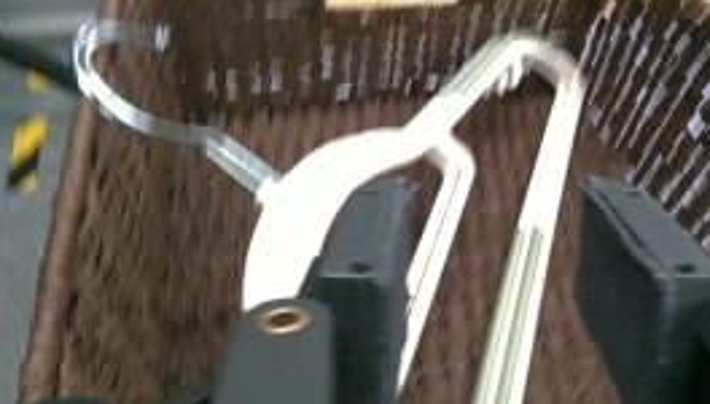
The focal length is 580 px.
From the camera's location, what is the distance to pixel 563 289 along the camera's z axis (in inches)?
11.03

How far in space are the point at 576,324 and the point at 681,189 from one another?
88mm

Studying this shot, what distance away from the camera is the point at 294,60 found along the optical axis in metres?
0.335

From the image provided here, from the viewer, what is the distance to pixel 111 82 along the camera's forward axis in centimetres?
21.4

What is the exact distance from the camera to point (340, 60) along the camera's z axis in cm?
34.0

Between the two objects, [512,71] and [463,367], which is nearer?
[463,367]

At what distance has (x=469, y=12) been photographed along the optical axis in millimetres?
331

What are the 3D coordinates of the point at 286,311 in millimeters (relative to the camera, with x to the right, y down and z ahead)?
(-8, 13, 73)

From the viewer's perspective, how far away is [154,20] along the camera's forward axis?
0.276m

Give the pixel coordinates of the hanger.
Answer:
[455,192]

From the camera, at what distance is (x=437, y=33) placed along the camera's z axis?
33.9 centimetres

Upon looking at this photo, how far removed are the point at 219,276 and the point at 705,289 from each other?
0.247 m

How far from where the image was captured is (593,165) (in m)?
0.328

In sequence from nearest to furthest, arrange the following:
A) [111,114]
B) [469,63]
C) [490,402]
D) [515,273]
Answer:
1. [111,114]
2. [490,402]
3. [515,273]
4. [469,63]

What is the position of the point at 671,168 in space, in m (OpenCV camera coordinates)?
(0.163, -0.017, 0.282)

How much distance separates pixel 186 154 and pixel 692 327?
0.979ft

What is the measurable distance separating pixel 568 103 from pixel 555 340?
144 mm

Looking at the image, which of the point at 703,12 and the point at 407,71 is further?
the point at 407,71
